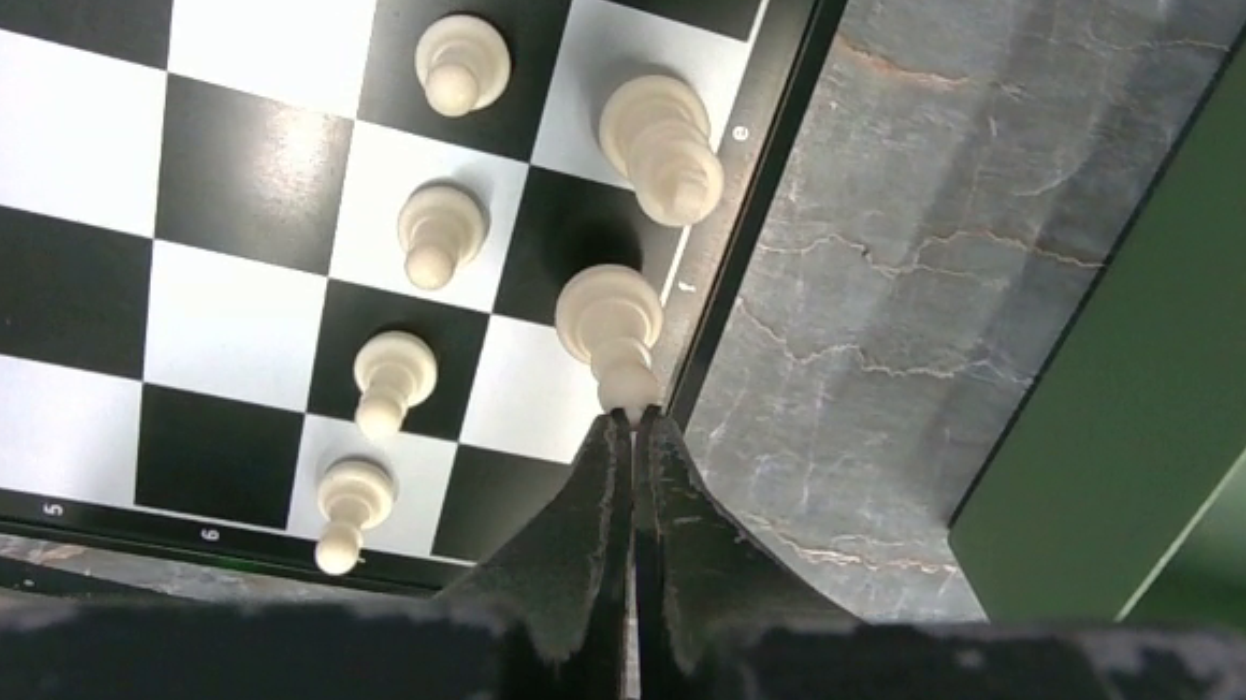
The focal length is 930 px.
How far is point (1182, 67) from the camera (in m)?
0.192
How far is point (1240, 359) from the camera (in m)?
0.168
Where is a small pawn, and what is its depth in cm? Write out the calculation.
Position in the image: (609, 308)
Opposite edges: (583, 361), (662, 312)
Size in the image = sqrt((662 - 583)^2 + (361 - 312)^2) = 93 px
Real size: about 1.7 cm
Distance from the camera = focal length * real size / size in the image = 930 * 1.7 / 93 = 17.0 cm
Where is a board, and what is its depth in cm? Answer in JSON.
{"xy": [84, 136], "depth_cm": 16.0}
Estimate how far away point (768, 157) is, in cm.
17.6
